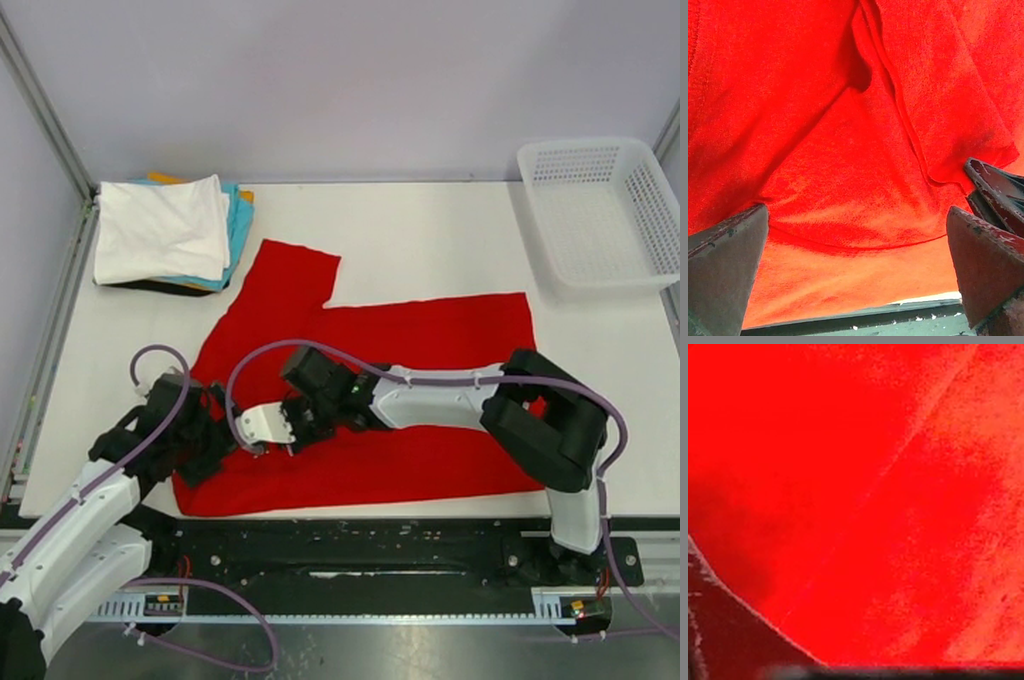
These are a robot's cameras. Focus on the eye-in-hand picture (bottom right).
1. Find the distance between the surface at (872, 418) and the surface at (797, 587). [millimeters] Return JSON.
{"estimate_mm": 42}
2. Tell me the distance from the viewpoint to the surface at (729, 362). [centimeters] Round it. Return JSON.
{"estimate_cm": 15}
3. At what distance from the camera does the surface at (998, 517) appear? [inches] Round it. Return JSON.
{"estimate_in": 8}
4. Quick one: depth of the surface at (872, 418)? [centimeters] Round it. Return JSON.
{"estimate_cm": 18}
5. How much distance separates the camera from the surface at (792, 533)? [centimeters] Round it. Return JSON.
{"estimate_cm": 17}
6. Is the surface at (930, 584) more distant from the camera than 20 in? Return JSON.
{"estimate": false}
